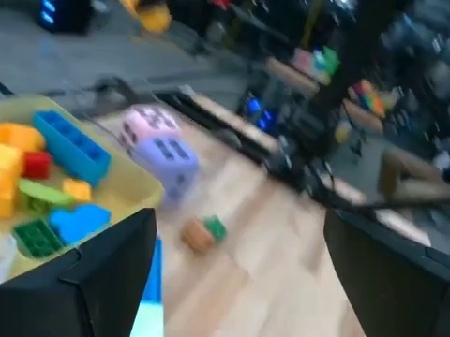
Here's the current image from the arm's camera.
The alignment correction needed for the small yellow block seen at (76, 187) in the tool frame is 7.7 inches left and 4.0 inches down.
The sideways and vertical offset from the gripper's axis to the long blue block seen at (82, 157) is 7.5 inches left and 2.6 inches down.
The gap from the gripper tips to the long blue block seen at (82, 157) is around 13.8 inches.
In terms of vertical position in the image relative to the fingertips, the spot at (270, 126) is further up.
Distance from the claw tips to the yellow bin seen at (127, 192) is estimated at 13.8 inches.
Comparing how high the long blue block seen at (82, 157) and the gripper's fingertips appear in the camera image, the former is higher.
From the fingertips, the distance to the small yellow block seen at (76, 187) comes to 13.8 inches.
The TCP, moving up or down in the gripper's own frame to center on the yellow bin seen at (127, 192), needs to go 4.7 inches down.
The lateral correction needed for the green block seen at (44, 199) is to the left.
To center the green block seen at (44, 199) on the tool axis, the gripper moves 8.3 inches left and 3.8 inches down.
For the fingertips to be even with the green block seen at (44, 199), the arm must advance 8.7 inches.
